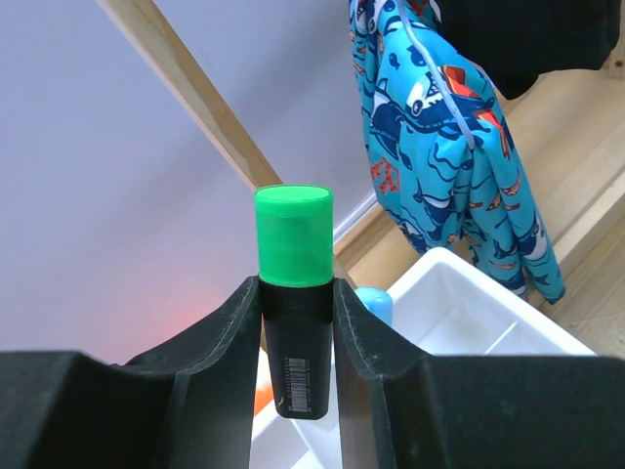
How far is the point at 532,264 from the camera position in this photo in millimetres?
305

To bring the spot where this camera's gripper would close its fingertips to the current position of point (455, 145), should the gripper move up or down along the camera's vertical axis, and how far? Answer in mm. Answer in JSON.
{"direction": "up", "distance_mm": 69}

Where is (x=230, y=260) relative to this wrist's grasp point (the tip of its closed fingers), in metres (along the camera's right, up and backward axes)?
(-0.118, -0.012, -0.415)

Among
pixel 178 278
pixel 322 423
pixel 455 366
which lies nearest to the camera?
pixel 455 366

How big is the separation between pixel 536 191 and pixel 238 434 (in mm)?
541

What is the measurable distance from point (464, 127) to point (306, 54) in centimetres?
33.3

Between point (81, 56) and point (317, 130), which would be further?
point (317, 130)

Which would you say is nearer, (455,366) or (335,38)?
(455,366)

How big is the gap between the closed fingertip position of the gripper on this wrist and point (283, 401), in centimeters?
5.0

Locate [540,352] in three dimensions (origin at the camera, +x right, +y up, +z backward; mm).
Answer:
(115, -58, -194)

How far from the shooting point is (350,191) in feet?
2.057

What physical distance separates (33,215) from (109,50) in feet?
0.609

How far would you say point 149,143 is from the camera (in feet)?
1.389

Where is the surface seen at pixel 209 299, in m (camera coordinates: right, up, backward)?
(-0.159, -0.091, -0.576)

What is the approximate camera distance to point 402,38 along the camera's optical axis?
9.66 inches

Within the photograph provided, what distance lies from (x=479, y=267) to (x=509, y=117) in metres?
0.367

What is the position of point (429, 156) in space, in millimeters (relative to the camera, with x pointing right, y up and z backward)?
(67, 48, -224)

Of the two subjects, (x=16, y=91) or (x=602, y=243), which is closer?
(x=16, y=91)

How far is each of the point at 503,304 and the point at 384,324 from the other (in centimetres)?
12.9

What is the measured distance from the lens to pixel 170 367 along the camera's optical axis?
0.068 metres

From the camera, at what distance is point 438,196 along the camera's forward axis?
0.770ft

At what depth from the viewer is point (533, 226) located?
259 mm

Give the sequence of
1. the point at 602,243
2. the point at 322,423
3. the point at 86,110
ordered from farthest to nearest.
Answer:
1. the point at 602,243
2. the point at 86,110
3. the point at 322,423

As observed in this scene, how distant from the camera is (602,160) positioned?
49.5 cm

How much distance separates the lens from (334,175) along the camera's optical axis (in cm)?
59.3

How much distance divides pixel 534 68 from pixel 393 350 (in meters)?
0.281

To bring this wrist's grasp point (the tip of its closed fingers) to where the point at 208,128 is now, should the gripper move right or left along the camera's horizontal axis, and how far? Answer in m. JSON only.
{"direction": "left", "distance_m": 0.055}
